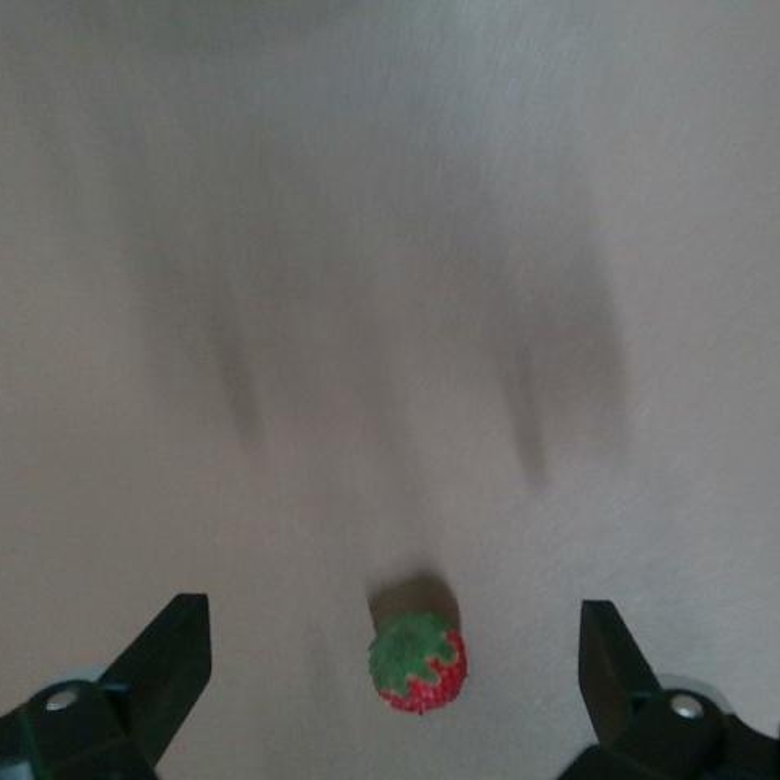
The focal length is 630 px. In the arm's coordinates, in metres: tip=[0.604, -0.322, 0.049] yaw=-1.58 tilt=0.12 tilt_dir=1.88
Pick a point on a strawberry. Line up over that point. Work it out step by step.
Strawberry: pixel (418, 654)
Spot straight below the gripper: (425, 556)
Offset right in the image ≈ -0.001 m
Offset up in the image ≈ -0.027 m
Image right, in the arm's axes = (cos(yaw), sin(yaw)) = (cos(-1.58), sin(-1.58)) = (-0.009, -1.000)
Image up, in the arm's axes = (-sin(yaw), cos(yaw)) = (1.000, -0.009)
Move = offset right × image right + offset up × image up = -0.001 × (-0.009, -1.000) + (-0.027) × (1.000, -0.009) = (-0.027, 0.001) m
New position = tip + move = (0.604, -0.322) + (-0.027, 0.001) = (0.577, -0.321) m
Length of the move = √((-0.027)² + 0.001²) = 0.027 m
Lined up before the move (within 0.02 m)? 0.027 ≥ 0.02, so no
